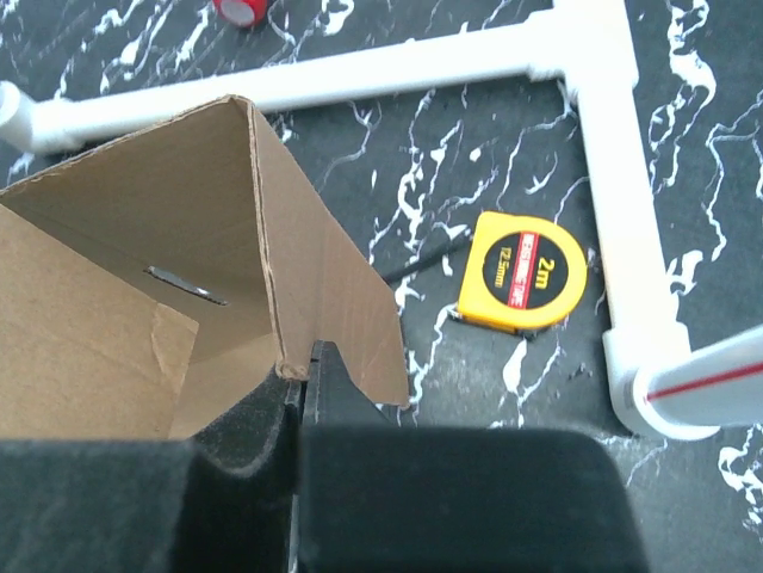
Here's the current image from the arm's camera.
Would cropping away the left half of the photo leave the yellow tape measure in it?

yes

If the box located at (88, 305) were pushed sideways toward the image's nearest edge, would it go right or left?

left

To find the box located at (88, 305) in a copy of this photo rotated 180 degrees, should you look on the right or left?

right

